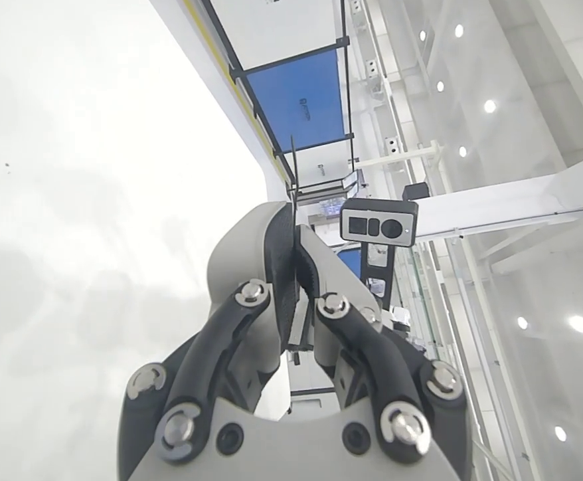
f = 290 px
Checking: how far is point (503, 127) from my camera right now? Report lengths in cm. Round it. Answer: 334cm
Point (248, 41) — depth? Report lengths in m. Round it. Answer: 1.61m
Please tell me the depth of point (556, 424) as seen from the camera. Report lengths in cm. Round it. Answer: 348cm
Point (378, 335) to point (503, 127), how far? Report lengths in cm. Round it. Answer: 431cm
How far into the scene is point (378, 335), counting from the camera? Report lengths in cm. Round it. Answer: 8cm
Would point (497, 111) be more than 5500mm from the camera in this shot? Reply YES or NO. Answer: NO
